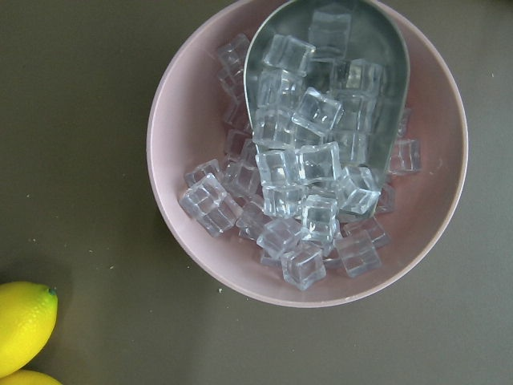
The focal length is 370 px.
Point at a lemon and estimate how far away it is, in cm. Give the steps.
Position in the image: (20, 324)
Endpoints: (29, 282), (29, 361)
Apparent size = 361 - 282 = 79 px
True size ≈ 6.1 cm
Depth = focal length × true size / apparent size = 370 × 6.1 / 79 = 28.6 cm
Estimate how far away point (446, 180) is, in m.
0.241
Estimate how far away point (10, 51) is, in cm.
32.6
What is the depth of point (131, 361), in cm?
33.1
